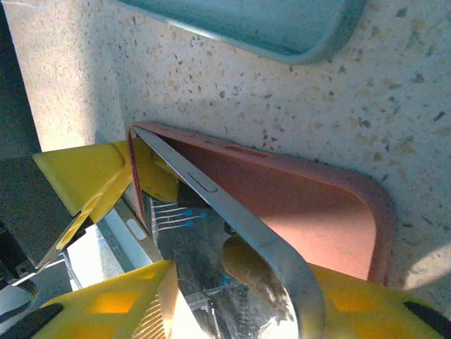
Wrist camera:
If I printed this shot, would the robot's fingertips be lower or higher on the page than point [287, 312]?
The robot's fingertips are higher in the shot.
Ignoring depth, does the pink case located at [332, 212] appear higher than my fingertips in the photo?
Yes.
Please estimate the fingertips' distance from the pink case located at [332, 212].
It's 3.9 centimeters.
